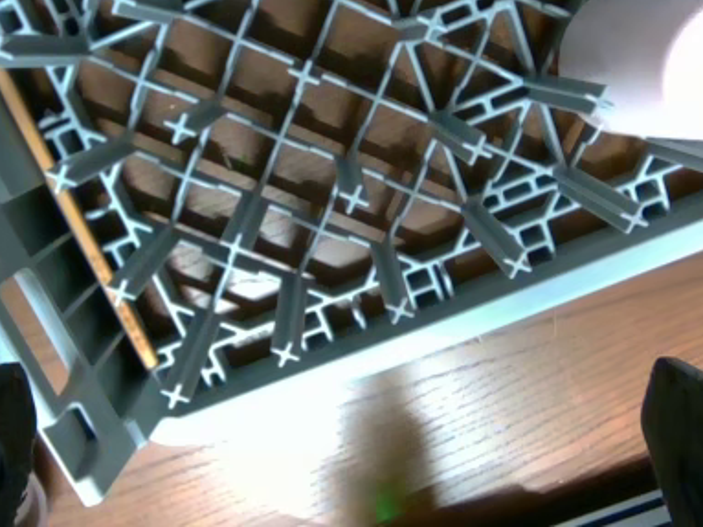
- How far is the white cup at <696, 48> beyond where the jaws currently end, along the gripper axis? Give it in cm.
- 14.8 centimetres
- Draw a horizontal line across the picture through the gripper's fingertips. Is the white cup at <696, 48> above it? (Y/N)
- Y
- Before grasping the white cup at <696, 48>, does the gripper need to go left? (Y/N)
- N
